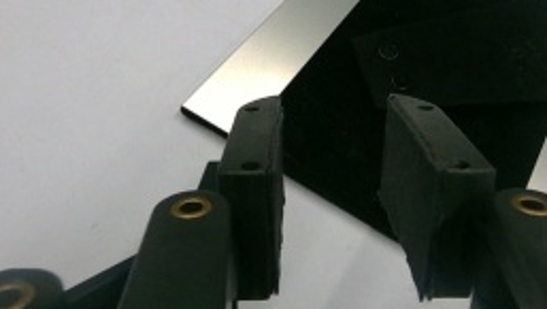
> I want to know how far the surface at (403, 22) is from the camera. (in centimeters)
approximately 22.0 centimeters
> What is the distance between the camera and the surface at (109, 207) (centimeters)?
approximately 16.7 centimeters
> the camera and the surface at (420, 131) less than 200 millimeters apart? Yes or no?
yes
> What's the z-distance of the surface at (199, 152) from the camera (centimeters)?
approximately 18.0 centimeters
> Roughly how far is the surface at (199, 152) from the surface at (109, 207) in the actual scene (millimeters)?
approximately 38 millimeters
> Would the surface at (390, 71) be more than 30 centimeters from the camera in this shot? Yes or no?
no
